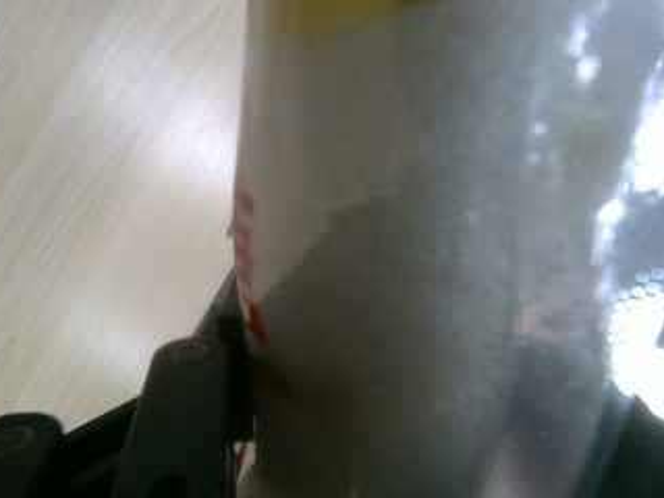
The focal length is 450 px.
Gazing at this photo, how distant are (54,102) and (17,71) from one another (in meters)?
0.03

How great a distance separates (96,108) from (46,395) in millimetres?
260

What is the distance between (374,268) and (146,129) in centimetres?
26.0

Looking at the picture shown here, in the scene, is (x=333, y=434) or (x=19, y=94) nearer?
(x=333, y=434)

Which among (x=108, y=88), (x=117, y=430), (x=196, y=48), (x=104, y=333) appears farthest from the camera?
(x=104, y=333)

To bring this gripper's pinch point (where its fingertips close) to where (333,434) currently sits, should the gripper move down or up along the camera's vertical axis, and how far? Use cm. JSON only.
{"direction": "down", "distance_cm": 2.4}

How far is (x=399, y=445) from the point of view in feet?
0.24

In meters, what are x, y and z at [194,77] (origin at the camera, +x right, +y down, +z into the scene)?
(-0.093, -0.116, 0.300)

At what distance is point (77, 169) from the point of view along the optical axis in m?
0.25

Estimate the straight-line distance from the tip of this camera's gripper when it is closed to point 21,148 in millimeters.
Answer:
180

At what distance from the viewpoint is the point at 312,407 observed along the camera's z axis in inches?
2.96

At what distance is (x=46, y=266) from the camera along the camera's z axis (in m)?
0.27

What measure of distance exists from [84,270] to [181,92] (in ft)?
0.47

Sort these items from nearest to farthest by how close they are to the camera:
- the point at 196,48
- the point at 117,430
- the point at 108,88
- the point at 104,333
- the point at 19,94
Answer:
the point at 117,430, the point at 19,94, the point at 108,88, the point at 196,48, the point at 104,333

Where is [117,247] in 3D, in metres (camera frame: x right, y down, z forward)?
(-0.163, -0.001, 0.333)

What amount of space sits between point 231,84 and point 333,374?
323 mm

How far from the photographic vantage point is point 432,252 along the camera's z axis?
0.07 metres

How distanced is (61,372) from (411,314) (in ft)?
1.26

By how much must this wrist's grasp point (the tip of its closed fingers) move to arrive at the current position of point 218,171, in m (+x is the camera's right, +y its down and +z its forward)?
(-0.111, -0.080, 0.310)

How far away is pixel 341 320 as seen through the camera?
72mm

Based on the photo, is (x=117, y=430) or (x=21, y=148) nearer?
(x=117, y=430)

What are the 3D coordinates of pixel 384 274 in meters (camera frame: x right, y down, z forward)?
(0.008, 0.004, 0.069)

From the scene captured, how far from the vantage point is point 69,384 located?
0.38 metres

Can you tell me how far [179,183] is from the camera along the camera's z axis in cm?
36.7

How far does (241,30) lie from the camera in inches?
12.52

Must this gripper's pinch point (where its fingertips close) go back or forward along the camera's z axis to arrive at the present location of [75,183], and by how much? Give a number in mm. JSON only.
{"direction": "forward", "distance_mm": 137}
